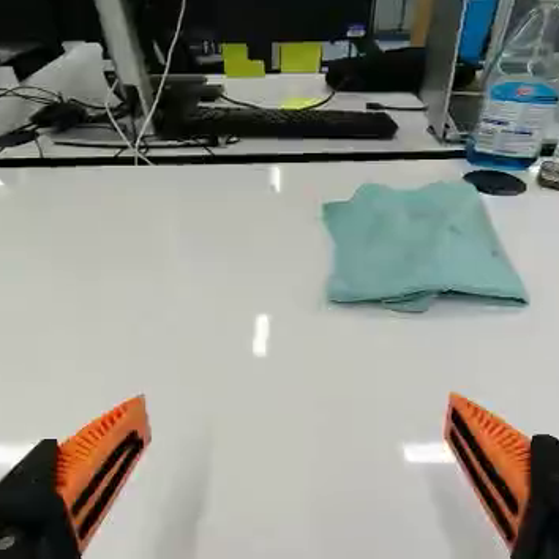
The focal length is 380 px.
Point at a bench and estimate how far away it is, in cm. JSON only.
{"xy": [89, 310], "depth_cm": 36.2}
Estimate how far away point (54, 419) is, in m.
0.273
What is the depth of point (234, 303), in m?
0.368
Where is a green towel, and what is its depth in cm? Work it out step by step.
Location: (423, 247)
Edge pixels: (332, 249), (499, 242)
Apparent size = √((499 - 332)² + (249 - 242)²) = 167 px
Physical size ≈ 18.5 cm
Distance = focal length · physical size / apparent size = 380 · 18.5 / 167 = 42.1 cm
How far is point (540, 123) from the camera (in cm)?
54.9
